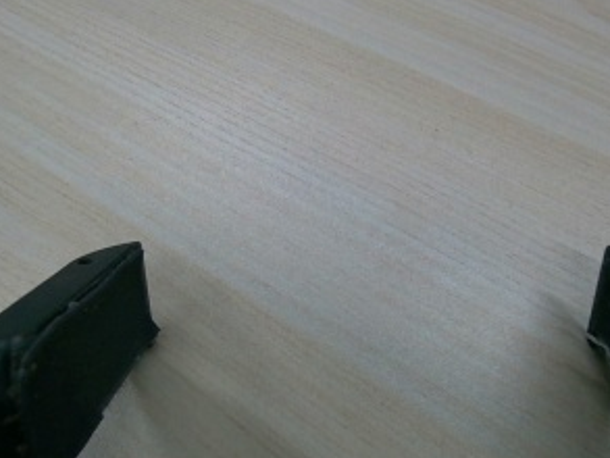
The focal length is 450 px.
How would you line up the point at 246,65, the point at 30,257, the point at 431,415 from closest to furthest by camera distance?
1. the point at 431,415
2. the point at 30,257
3. the point at 246,65

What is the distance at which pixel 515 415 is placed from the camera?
89 mm

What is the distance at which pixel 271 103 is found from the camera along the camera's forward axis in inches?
5.05

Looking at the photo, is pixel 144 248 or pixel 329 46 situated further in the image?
pixel 329 46

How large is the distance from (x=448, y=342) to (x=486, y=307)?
0.012 meters

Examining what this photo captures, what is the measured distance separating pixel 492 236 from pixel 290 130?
5.9cm

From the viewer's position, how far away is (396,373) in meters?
0.094

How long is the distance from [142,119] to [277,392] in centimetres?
8.3

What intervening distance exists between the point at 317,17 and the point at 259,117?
4.3cm

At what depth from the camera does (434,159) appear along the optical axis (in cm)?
11.7

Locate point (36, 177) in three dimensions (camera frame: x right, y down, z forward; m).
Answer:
(-0.070, -0.013, 0.121)

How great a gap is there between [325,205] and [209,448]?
0.060 m

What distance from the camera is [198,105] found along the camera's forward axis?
129 mm

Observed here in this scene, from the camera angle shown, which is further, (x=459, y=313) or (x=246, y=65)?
(x=246, y=65)

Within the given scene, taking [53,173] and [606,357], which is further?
[53,173]

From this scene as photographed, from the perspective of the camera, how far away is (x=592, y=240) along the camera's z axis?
105 millimetres

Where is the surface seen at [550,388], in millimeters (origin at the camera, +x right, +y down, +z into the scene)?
(51, 33, 91)

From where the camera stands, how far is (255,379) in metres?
0.095

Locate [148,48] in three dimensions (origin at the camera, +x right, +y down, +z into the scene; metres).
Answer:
(-0.047, -0.055, 0.140)

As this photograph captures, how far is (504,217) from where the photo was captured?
0.109 metres

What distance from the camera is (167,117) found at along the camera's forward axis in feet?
0.419

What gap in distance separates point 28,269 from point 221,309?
0.048 metres

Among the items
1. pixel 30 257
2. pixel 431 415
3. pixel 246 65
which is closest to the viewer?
pixel 431 415
